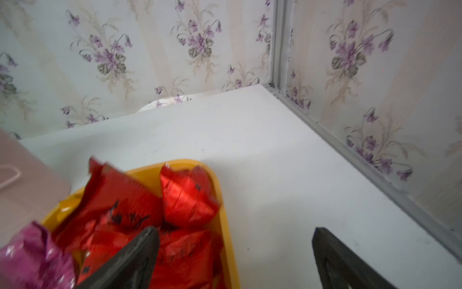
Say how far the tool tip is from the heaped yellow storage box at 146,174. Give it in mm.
111mm.
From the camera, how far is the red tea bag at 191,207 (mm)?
129mm.
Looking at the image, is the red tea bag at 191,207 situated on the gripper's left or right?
Left.
